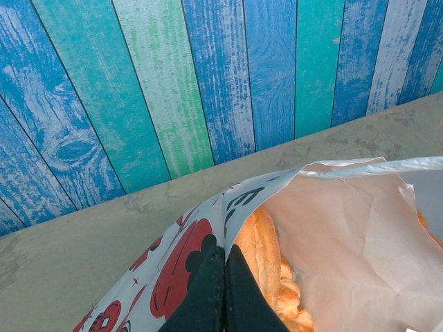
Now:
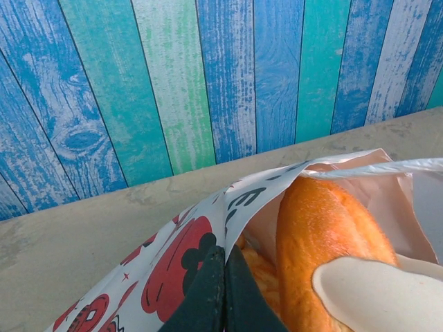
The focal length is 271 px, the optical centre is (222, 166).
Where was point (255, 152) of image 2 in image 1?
[254, 150]
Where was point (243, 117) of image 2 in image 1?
[240, 116]
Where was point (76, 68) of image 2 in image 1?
[60, 77]
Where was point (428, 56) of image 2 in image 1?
[430, 38]
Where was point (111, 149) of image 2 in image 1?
[104, 157]
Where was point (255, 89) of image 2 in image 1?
[250, 86]
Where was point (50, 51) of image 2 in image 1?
[32, 61]
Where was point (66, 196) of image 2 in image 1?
[63, 207]
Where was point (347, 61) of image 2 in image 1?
[345, 50]
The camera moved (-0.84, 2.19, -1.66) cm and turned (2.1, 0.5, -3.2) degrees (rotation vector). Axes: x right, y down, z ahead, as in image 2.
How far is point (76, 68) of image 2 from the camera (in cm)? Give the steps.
Match in image 1: (60, 77)
Lens distortion: small
Corrected for the turn = (60, 77) rotated by (-2.1, -0.5, 3.2) degrees = (64, 79)
Disparity in x = 64 - 76 = -12 px
Pixels from centre = 64 - 222 = -158 px
Depth = (focal length * move right - pixels from centre * move ahead) / disparity = (271 * (-0.84) - (-158) * (-1.66)) / (-12) = (-227.64 - 262.28) / (-12) = -489.92 / (-12) = 40.8 cm
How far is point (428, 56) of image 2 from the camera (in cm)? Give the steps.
Match in image 1: (430, 38)
Lens distortion: small
Corrected for the turn = (430, 38) rotated by (-2.1, -0.5, 3.2) degrees = (429, 62)
Disparity in y = 62 - 56 = 6 px, too small to triangulate
Depth by eye ~ 60.2 cm
